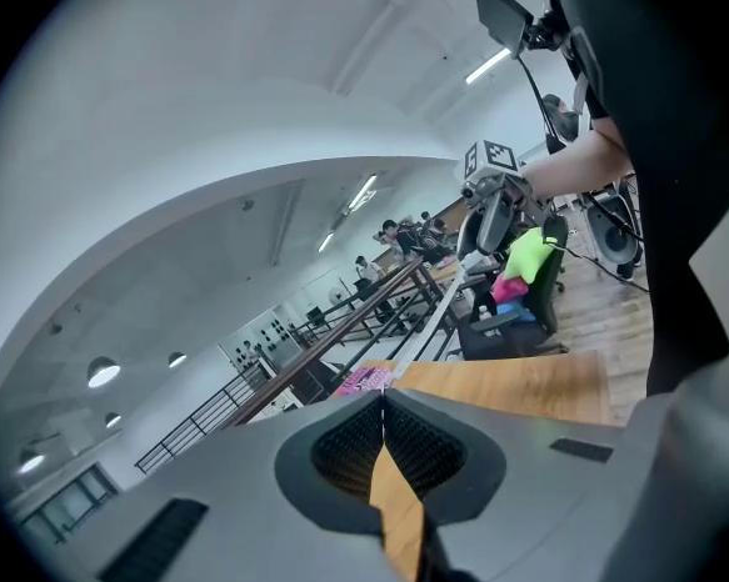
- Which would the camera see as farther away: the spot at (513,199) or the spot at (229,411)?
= spot at (229,411)
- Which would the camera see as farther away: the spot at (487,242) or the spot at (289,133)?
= spot at (289,133)
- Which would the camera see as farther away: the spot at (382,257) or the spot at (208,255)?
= spot at (382,257)
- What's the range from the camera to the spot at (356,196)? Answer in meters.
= 4.34
